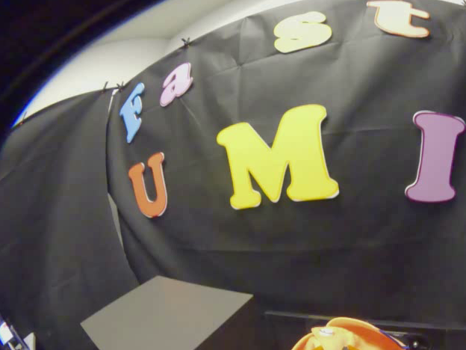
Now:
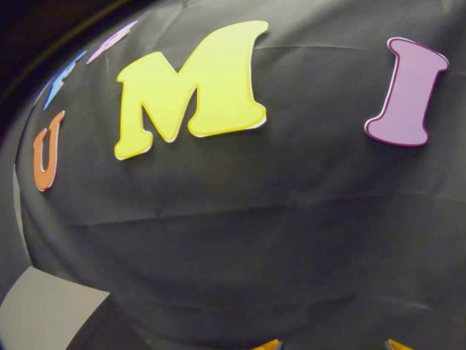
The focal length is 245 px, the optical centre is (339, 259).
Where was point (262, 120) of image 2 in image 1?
[336, 192]
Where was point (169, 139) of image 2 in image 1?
[274, 200]
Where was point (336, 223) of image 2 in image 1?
[390, 259]
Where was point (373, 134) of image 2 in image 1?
[412, 197]
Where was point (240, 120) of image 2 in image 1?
[322, 192]
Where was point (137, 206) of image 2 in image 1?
[249, 240]
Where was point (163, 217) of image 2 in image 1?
[269, 249]
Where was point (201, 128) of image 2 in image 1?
[296, 195]
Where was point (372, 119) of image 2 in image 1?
[410, 186]
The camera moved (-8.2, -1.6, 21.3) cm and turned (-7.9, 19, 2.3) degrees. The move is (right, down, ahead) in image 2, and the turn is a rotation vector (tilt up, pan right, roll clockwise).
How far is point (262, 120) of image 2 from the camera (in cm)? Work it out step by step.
Same point in image 1: (336, 192)
Lens distortion: too large to triangulate
Estimated depth ≈ 32.8 cm
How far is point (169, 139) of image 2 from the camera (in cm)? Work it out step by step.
Same point in image 1: (274, 200)
Lens distortion: too large to triangulate
Estimated depth ≈ 31.2 cm
